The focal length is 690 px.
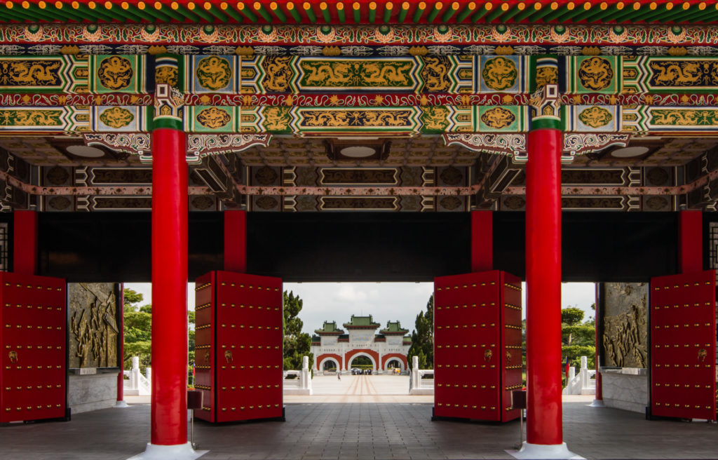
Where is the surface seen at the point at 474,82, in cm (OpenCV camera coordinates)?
(147, -188, 877)

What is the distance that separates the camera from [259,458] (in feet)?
26.3

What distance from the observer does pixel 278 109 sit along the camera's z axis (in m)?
8.81

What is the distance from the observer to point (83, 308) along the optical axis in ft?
49.2

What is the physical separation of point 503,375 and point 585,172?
4432 mm

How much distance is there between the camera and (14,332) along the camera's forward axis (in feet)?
37.9

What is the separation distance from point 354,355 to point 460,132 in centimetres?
6271

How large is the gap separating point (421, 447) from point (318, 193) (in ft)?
18.9

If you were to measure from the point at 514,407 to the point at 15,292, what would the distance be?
8.37 m

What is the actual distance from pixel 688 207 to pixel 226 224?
28.8 feet

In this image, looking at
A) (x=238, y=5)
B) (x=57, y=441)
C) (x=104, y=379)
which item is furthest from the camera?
(x=104, y=379)

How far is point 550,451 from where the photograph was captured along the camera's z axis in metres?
8.09

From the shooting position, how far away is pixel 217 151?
29.2ft

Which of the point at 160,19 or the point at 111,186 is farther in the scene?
the point at 111,186

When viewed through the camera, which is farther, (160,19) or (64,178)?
(64,178)

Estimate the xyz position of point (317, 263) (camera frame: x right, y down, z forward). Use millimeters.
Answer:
(-821, 655, 13547)

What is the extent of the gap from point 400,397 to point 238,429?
9832 mm

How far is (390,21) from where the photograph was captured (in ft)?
26.6

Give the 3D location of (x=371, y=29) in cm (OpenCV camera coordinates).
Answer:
(16, -242, 829)

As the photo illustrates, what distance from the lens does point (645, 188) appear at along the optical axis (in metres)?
13.3

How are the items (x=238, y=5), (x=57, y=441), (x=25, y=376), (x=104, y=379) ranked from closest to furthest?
1. (x=238, y=5)
2. (x=57, y=441)
3. (x=25, y=376)
4. (x=104, y=379)

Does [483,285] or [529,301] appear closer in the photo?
[529,301]

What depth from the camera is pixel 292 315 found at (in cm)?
3972
